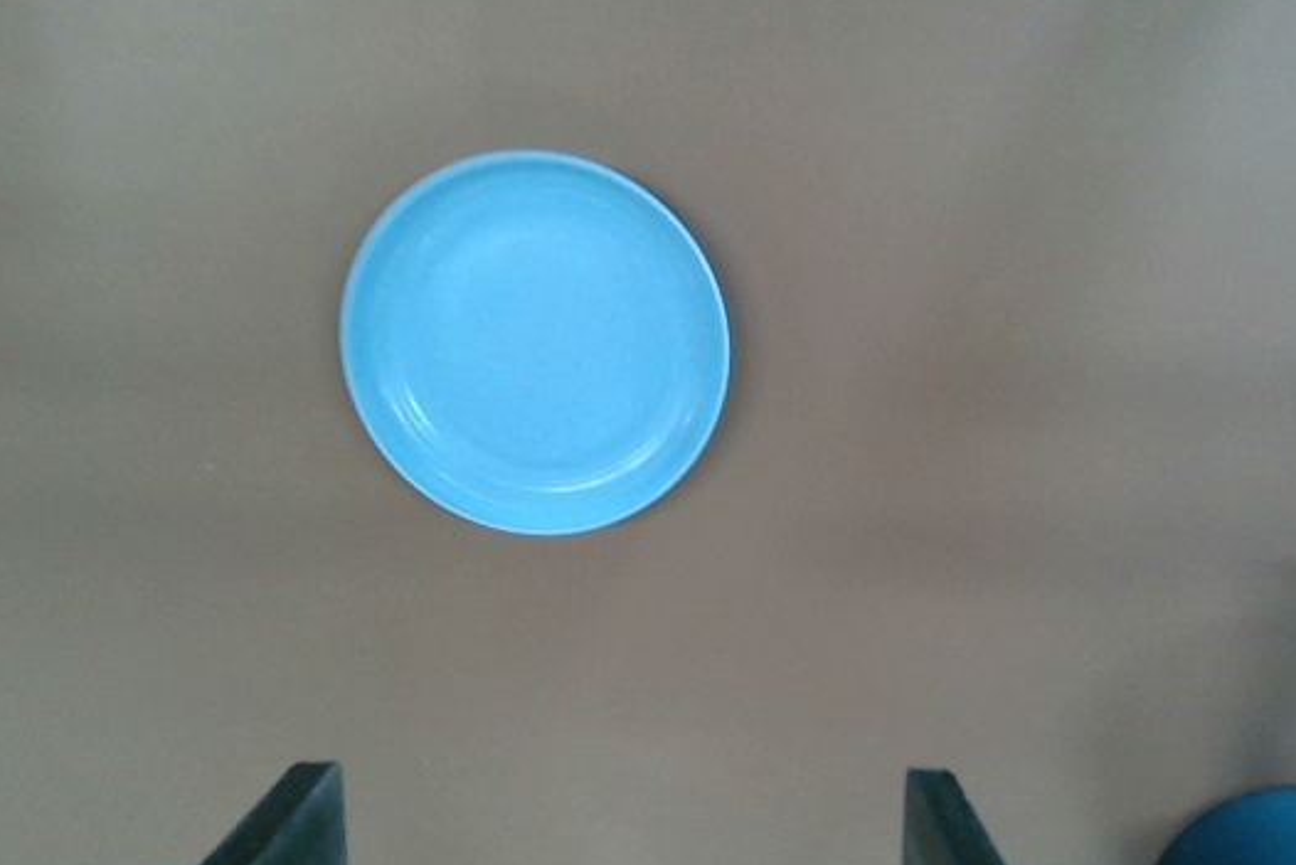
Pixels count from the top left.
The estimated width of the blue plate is 20.3 centimeters.
